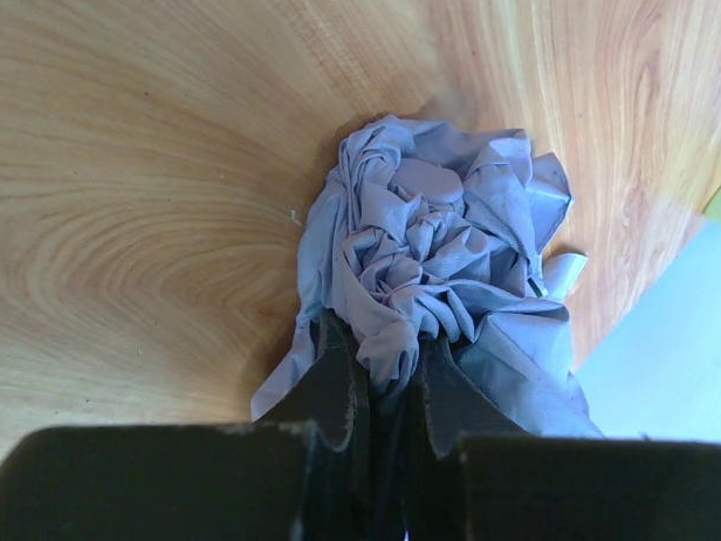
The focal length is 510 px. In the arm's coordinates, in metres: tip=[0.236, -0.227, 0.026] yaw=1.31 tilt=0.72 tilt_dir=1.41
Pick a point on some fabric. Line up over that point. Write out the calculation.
Fabric: pixel (437, 213)
Where the gripper would land: (335, 270)
Error right in the image ~ 0.009 m
Error up in the image ~ 0.040 m
Image right, in the arm's axes = (cos(yaw), sin(yaw)) = (cos(1.31), sin(1.31)) = (0.258, 0.966)
Image up, in the arm's axes = (-sin(yaw), cos(yaw)) = (-0.966, 0.258)
Move = error right * image right + error up * image up = 0.009 * (0.258, 0.966) + 0.040 * (-0.966, 0.258) = (-0.036, 0.019) m
New position = tip + move = (0.236, -0.227) + (-0.036, 0.019) = (0.200, -0.208) m
Distance to move = sqrt((-0.036)**2 + 0.019**2) = 0.041 m
Already lined up (within 0.02 m)? 0.041 >= 0.02, so no
